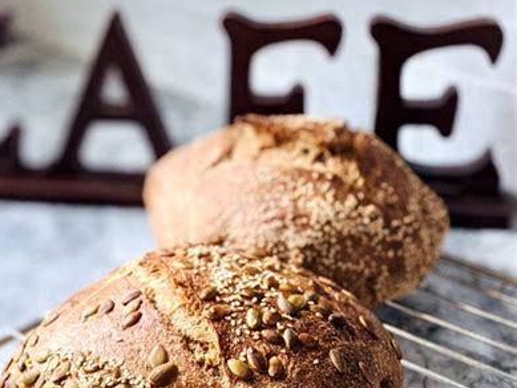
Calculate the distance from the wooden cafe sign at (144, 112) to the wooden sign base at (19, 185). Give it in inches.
3.6 inches

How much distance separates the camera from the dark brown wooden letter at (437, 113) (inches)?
34.5 inches

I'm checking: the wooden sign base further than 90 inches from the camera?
No

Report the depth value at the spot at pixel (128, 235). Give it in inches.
36.6 inches

